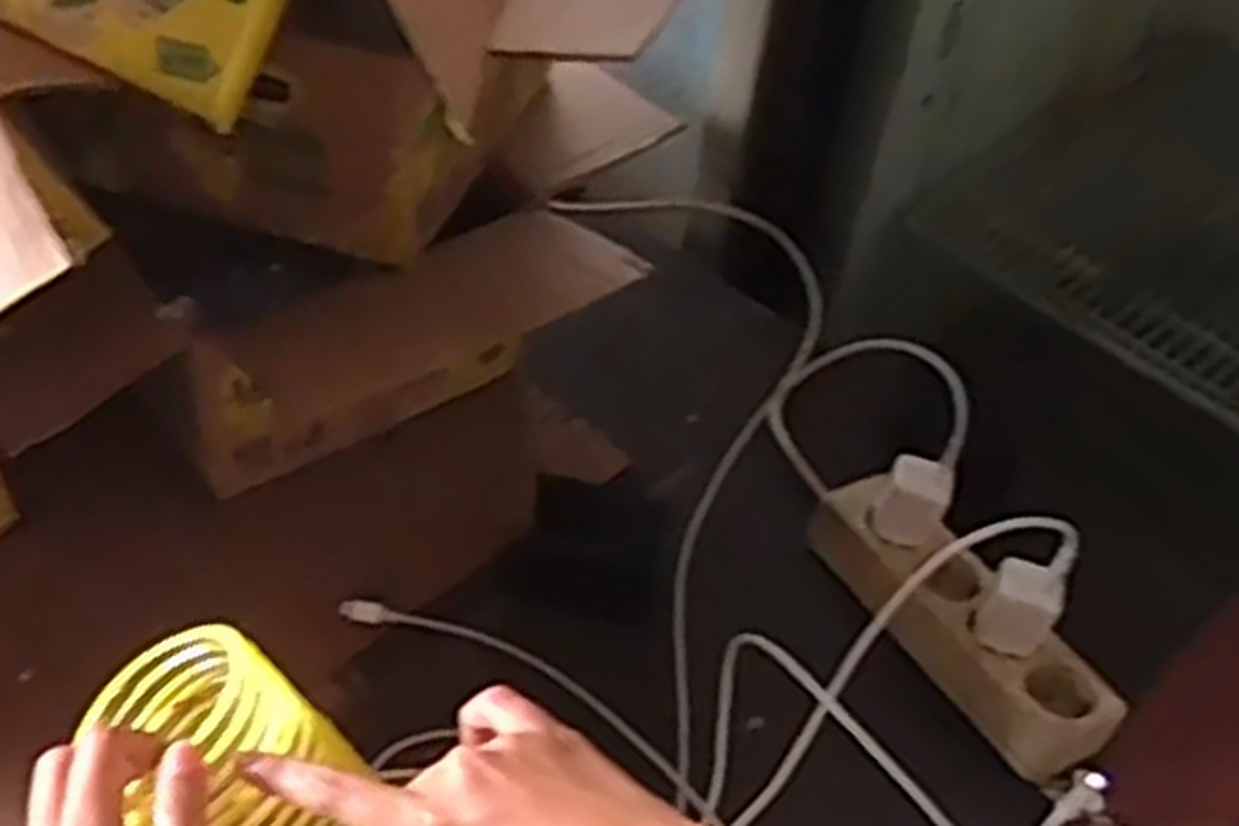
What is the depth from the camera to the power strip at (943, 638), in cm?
75.4
